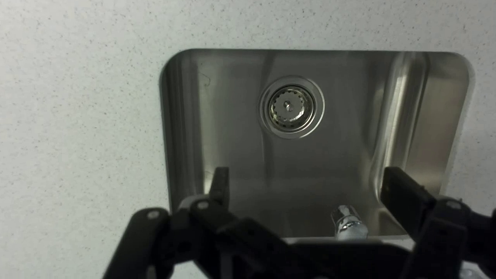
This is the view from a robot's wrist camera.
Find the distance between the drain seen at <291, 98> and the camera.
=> 51.7 centimeters
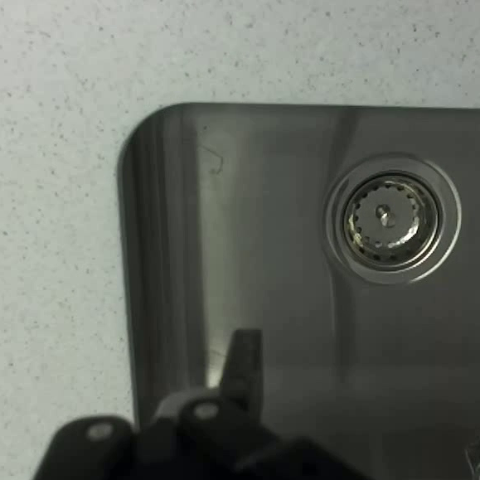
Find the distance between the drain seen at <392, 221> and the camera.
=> 53.7 centimeters
